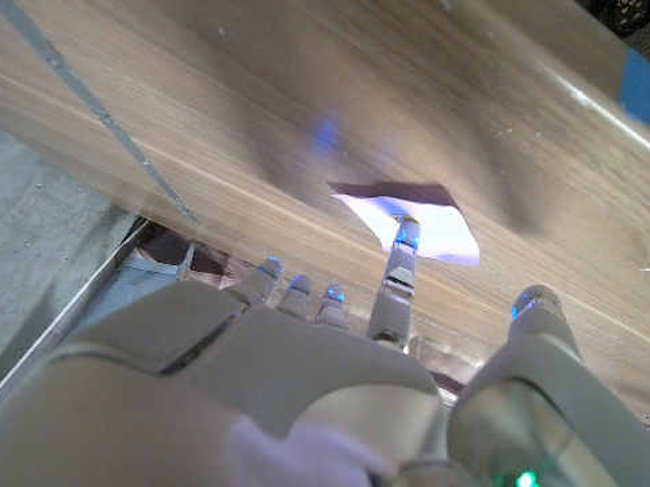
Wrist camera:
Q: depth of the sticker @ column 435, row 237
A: 18.8 centimeters
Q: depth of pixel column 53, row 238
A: 62.2 centimeters
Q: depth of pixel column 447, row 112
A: 9.9 centimeters
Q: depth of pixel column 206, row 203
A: 36.7 centimeters
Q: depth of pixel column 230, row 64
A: 12.8 centimeters
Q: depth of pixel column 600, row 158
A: 8.6 centimeters
